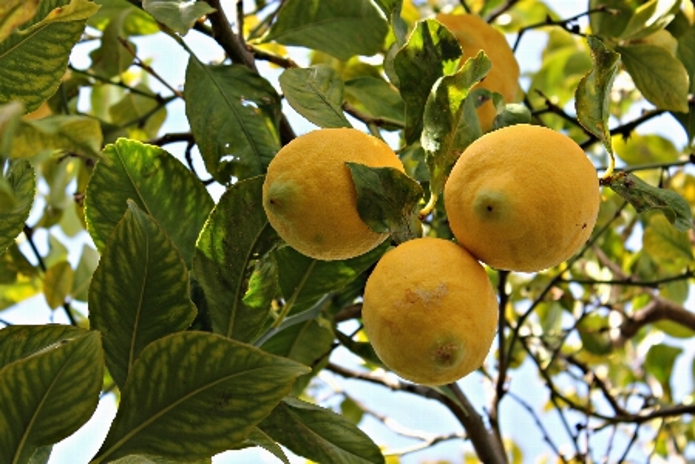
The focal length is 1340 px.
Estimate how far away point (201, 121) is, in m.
0.777
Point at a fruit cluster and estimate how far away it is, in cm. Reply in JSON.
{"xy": [485, 218], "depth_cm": 58.3}
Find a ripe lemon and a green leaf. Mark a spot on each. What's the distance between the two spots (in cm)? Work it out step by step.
Ripe lemon: at (522, 198), depth ≈ 58.1 cm
Green leaf: at (138, 291), depth ≈ 62.6 cm
Offset in the image plane ≈ 17.9 cm
Depth offset = 62.6 - 58.1 = 4.5 cm
Distance = √(offset in the image plane² + depth offset²) = √(17.9² + 4.5²) = 18.5 cm
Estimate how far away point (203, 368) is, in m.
0.584
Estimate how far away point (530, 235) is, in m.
0.585
